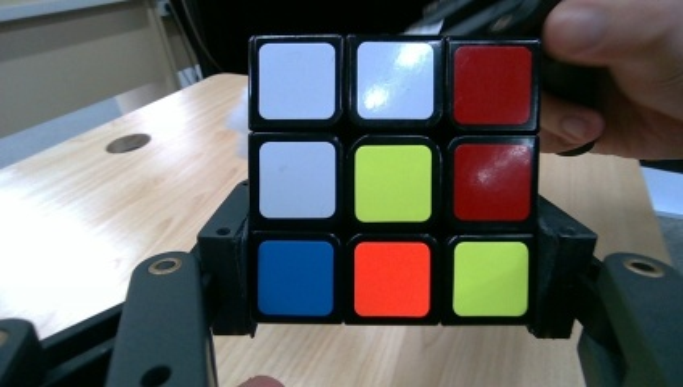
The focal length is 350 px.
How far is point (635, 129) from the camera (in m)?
0.19
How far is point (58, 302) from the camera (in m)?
0.23
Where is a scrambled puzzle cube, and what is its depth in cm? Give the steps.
Location: (395, 116)
Edges: (248, 179), (537, 179)
Apparent size = 537 - 248 = 289 px
Physical size ~ 6.1 cm
Depth = focal length * physical size / apparent size = 350 * 6.1 / 289 = 7.4 cm
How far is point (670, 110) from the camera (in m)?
0.16
